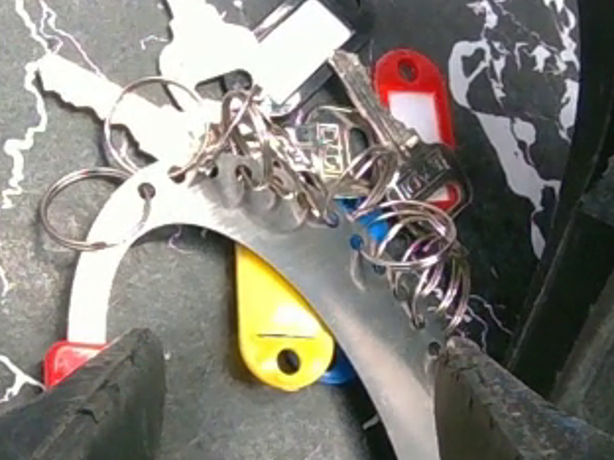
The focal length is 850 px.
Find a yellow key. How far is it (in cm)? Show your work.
Location: (286, 346)
Edge pixels: (234, 280), (313, 382)
Apparent span = √((313 - 234)² + (382 - 280)²) = 129 px
True span ≈ 2.9 cm
Depth = focal length · true span / apparent span = 850 · 2.9 / 129 = 19.1 cm
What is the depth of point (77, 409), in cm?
10.3
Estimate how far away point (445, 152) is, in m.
0.227
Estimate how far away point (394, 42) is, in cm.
22.9
